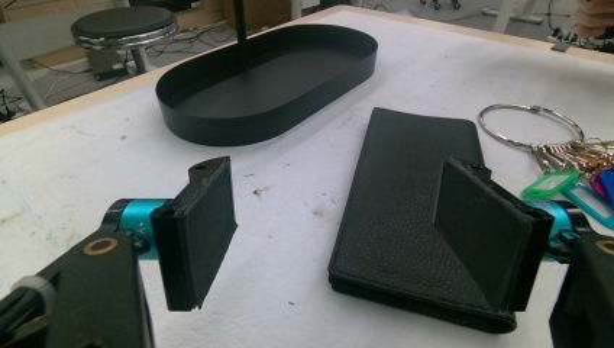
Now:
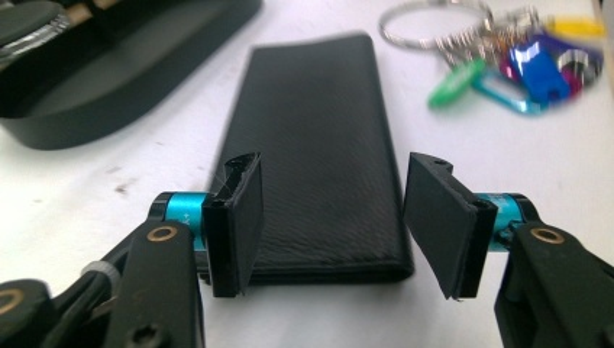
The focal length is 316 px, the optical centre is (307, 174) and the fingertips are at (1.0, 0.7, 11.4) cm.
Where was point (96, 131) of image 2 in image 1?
[231, 140]
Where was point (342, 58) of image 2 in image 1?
[453, 138]
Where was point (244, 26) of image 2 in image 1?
[358, 86]
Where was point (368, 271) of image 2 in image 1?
[478, 316]
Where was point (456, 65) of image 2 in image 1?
[549, 170]
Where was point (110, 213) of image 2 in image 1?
[248, 210]
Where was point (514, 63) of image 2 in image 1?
[604, 181]
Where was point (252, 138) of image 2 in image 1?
[376, 184]
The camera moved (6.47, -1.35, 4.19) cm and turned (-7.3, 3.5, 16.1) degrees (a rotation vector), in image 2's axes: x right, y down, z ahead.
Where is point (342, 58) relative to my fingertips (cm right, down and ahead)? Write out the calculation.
In image 1: (453, 138)
Lens distortion: small
Without the rotation = (453, 138) rotated by (7.3, -3.5, -16.1) degrees = (413, 61)
Disparity in x = 413 - 342 = 71 px
Pixels from centre = 413 - 307 = 106 px
Depth = (focal length * move right - pixels from centre * move ahead) / disparity = (316 * 6.47 - 106 * 4.19) / 71 = (2044.52 - 444.14) / 71 = 1600.38 / 71 = 22.5 cm
Right of the camera = (x - centre x) * depth / focal length = (342 - 307) * 22.5 / 316 = 2.5 cm
Down from the camera = (y - centre y) * depth / focal length = (58 - 174) * 22.5 / 316 = -8.3 cm
Offset = (right, down, depth) - fingertips = (2.5, -8.3, 22.5) - (1.0, 0.7, 11.4) = (1.5, -9.0, 11.1) cm
Between the fingers? no
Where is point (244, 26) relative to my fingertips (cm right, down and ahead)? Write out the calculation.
In image 1: (358, 86)
Lens distortion: small
Without the rotation = (358, 86) rotated by (7.3, -3.5, -16.1) degrees = (307, 33)
Disparity in x = 307 - 244 = 63 px
Pixels from centre = 307 - 307 = 0 px
Depth = (focal length * move right - pixels from centre * move ahead) / disparity = (316 * 6.47 - 0 * 4.19) / 63 = (2044.52 - 0) / 63 = 2044.52 / 63 = 32.5 cm
Right of the camera = (x - centre x) * depth / focal length = (244 - 307) * 32.5 / 316 = -6.5 cm
Down from the camera = (y - centre y) * depth / focal length = (26 - 174) * 32.5 / 316 = -15.2 cm
Offset = (right, down, depth) - fingertips = (-6.5, -15.2, 32.5) - (1.0, 0.7, 11.4) = (-7.5, -15.9, 21.1) cm
Between the fingers? no
